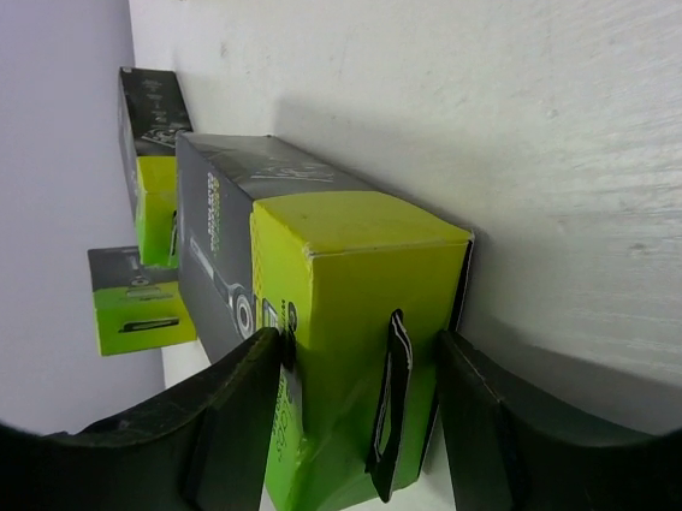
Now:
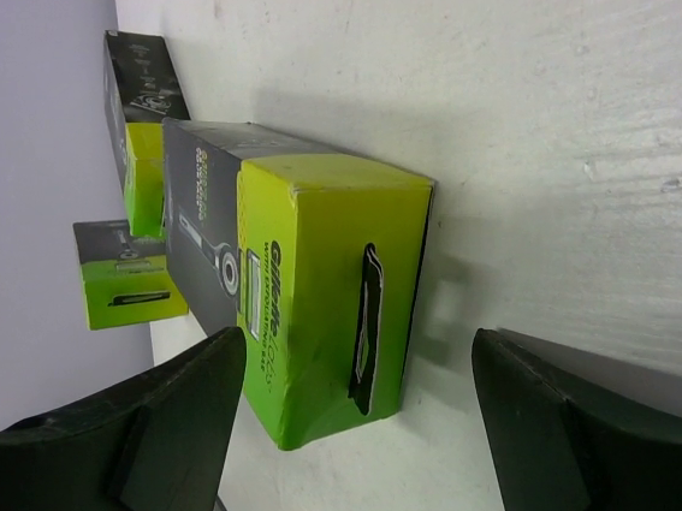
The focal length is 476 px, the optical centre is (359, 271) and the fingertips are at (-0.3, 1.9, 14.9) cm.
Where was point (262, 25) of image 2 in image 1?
[264, 67]
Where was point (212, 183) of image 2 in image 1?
[224, 215]
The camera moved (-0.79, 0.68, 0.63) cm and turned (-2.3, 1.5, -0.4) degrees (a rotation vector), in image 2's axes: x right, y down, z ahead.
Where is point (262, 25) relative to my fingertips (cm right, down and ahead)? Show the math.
Same point in image 1: (264, 67)
Lens distortion: small
Corrected for the turn = (264, 67) rotated by (2.3, -1.5, 0.4) degrees = (251, 42)
Disparity in y = 42 - 25 = 17 px
Pixels from centre = 42 - 271 = -229 px
Depth = (focal length * move down - pixels from centre * move ahead) / disparity = (476 * 0.68 - (-229) * 0.63) / 17 = (323.68 - (-144.27)) / 17 = 467.95 / 17 = 27.5 cm
Right of the camera: about -5.7 cm
Down from the camera: about -14.4 cm
From the fingertips = (right, down, depth) - fingertips = (-5.7, -14.4, 27.5) - (-0.3, 1.9, 14.9) = (-5.4, -16.3, 12.6) cm
Between the fingers? no
